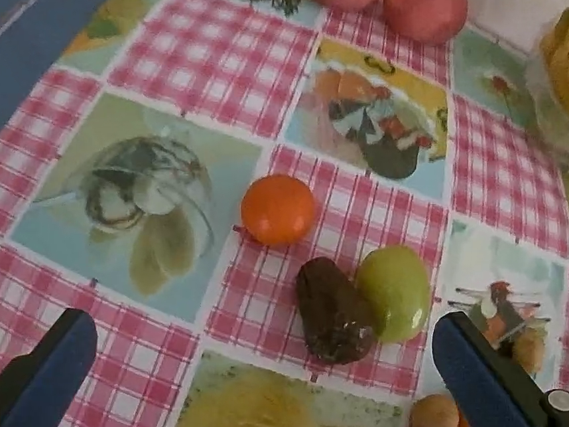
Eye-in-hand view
How wide is the glossy orange at pixel (279, 202), for grasping purposes?
A) 3.8 inches B) 1.5 inches C) 2.4 inches
B) 1.5 inches
Next, the distance between the green fruit at pixel (393, 277) and the glossy orange at pixel (279, 202).
A) 2.7 inches B) 1.7 inches
A) 2.7 inches
What is the depth value of the glossy orange at pixel (279, 202)?
A) 14.9 inches B) 4.3 inches C) 2.3 inches D) 8.0 inches
D) 8.0 inches
